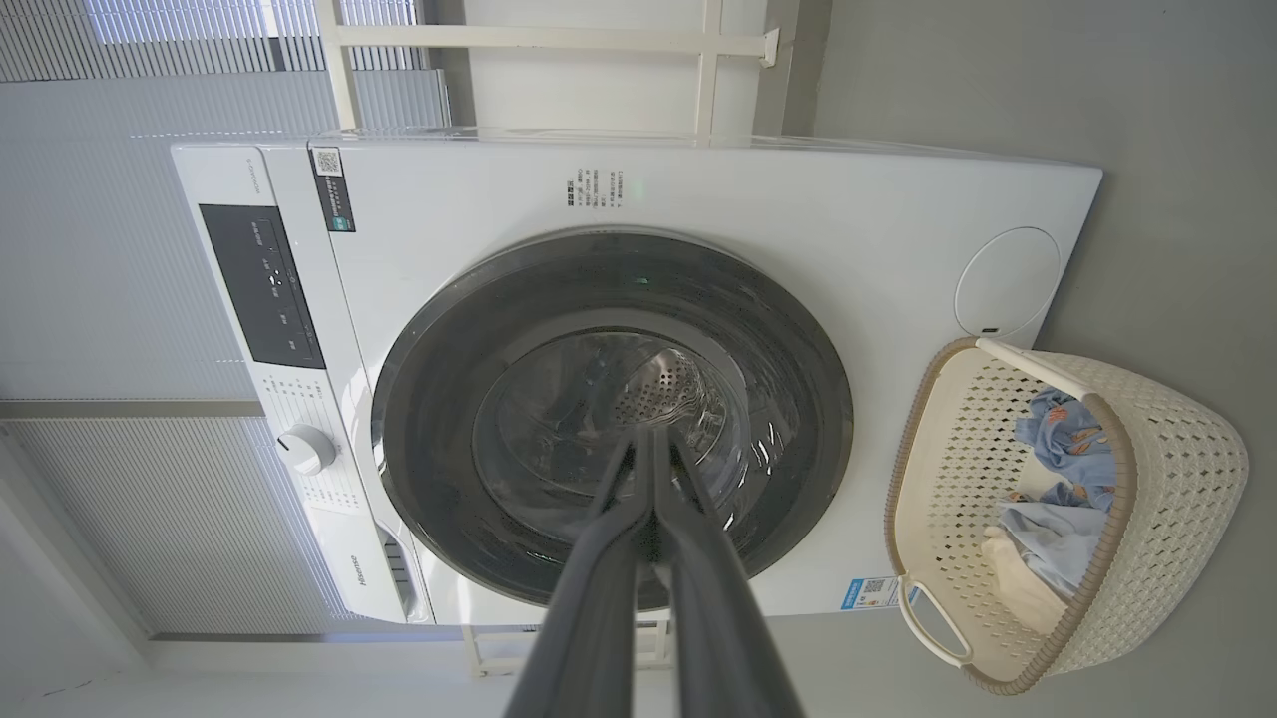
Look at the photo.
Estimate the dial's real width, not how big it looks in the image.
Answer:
5.4 centimeters
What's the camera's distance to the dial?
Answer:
49.9 centimeters
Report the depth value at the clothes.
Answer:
40.6 centimeters
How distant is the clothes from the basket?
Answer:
13.9 centimeters
